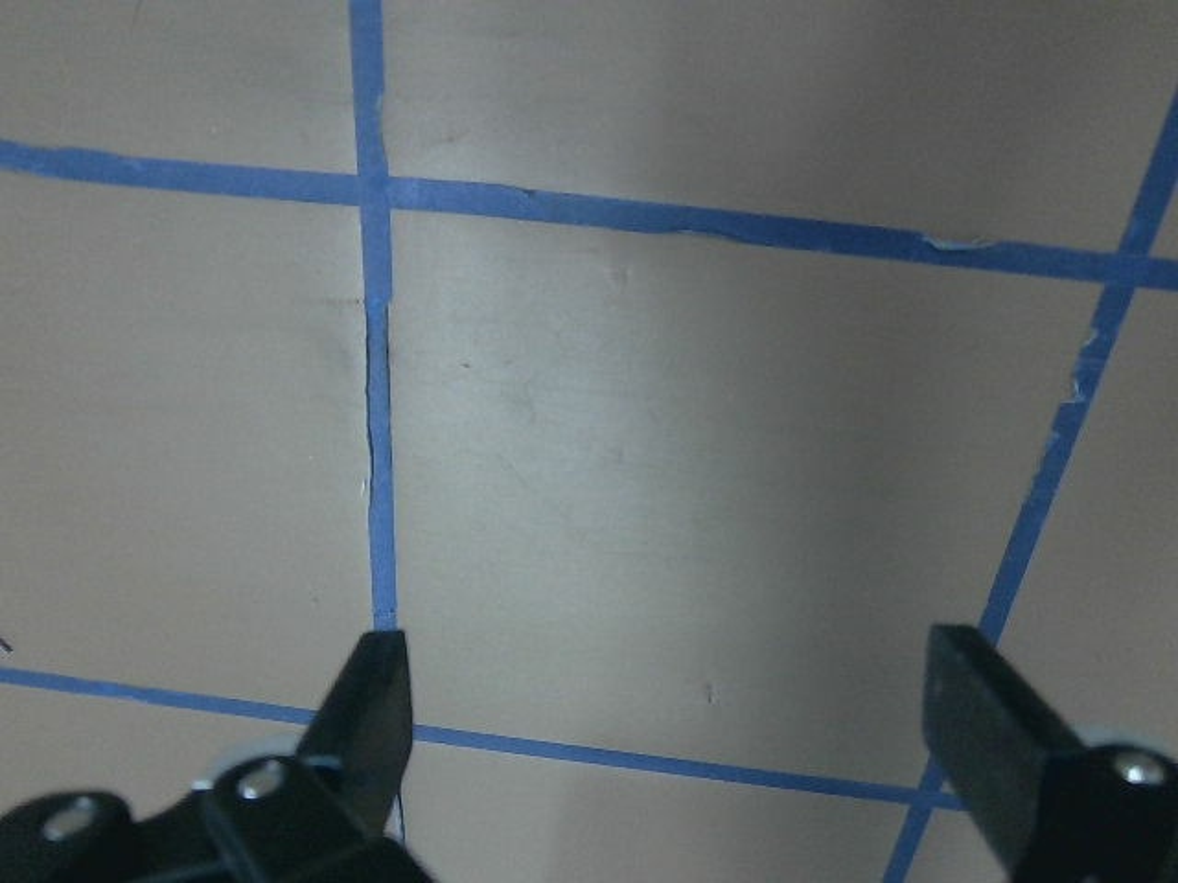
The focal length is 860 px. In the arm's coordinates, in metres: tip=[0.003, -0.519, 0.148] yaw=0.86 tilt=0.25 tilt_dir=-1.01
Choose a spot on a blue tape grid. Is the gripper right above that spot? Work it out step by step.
Blue tape grid: pixel (381, 194)
Where the gripper would land: (677, 364)
Offset right in the picture ≈ -0.096 m
Offset up in the picture ≈ 0.057 m
Picture right, in the arm's axes = (cos(yaw), sin(yaw)) = (cos(0.86), sin(0.86)) = (0.652, 0.758)
Picture up, in the arm's axes = (-sin(yaw), cos(yaw)) = (-0.758, 0.652)
Move = offset right × picture right + offset up × picture up = -0.096 × (0.652, 0.758) + 0.057 × (-0.758, 0.652) = (-0.106, -0.036) m
New position = tip + move = (0.003, -0.519) + (-0.106, -0.036) = (-0.103, -0.555) m
Distance to move = √((-0.106)² + (-0.036)²) = 0.112 m
Lined up (within 0.02 m)? 0.112 ≥ 0.02, so no
